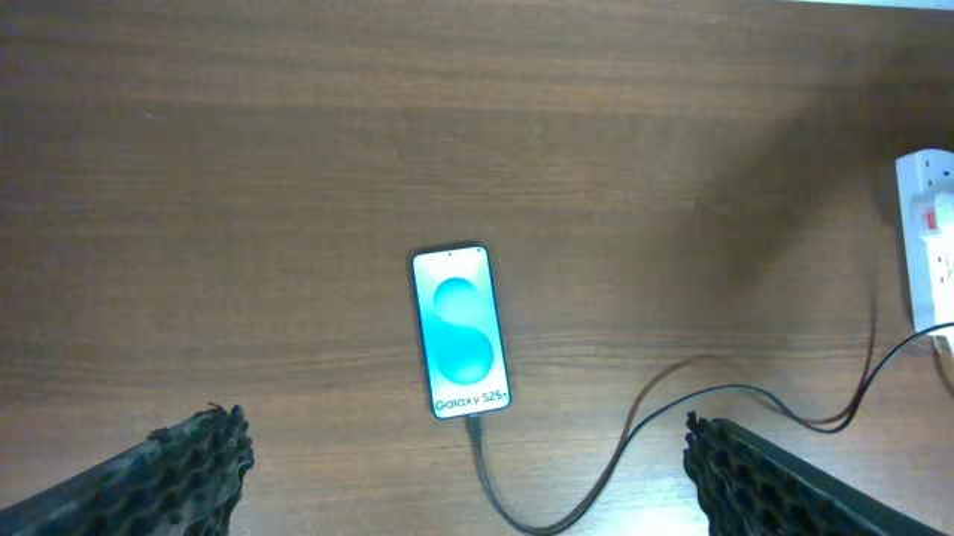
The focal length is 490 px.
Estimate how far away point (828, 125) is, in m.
0.557
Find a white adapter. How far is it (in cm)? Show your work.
Location: (926, 168)
Endpoints: (924, 149), (924, 328)
Apparent span = 328 - 149 = 179 px
Real span ~ 20.1 cm
Depth = focal length * real span / apparent span = 490 * 20.1 / 179 = 55.0 cm
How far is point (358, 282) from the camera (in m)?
0.464
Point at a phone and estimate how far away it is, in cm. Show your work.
Location: (465, 362)
Endpoints: (447, 247), (473, 412)
Apparent span = sqrt((473 - 447)**2 + (412 - 247)**2) = 167 px
Real span ~ 15.9 cm
Depth = focal length * real span / apparent span = 490 * 15.9 / 167 = 46.7 cm
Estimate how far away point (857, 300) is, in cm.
53.4
